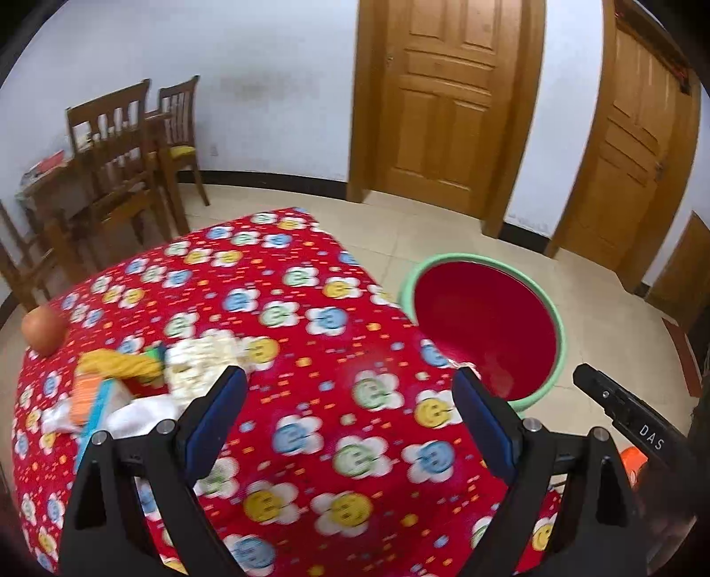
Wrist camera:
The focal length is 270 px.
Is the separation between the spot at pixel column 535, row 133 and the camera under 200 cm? yes
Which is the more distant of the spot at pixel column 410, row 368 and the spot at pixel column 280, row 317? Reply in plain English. Out of the spot at pixel column 410, row 368 and the spot at pixel column 280, row 317, the one further from the camera is the spot at pixel column 280, row 317.
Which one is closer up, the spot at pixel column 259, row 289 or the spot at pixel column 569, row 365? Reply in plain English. Of the spot at pixel column 259, row 289 and the spot at pixel column 569, row 365, the camera is closer to the spot at pixel column 259, row 289.
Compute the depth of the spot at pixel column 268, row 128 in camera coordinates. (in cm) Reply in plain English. The z-distance from the camera to the spot at pixel column 268, row 128 is 150.9 cm.
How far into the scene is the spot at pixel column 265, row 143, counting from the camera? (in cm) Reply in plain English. The spot at pixel column 265, row 143 appears at a camera distance of 159.1 cm.
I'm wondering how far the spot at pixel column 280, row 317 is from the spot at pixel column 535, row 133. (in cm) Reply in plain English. The spot at pixel column 535, row 133 and the spot at pixel column 280, row 317 sit about 154.0 cm from each other.
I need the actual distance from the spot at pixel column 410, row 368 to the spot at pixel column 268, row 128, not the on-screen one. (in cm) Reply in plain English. As the crow flies, the spot at pixel column 410, row 368 to the spot at pixel column 268, row 128 is 183.1 cm.
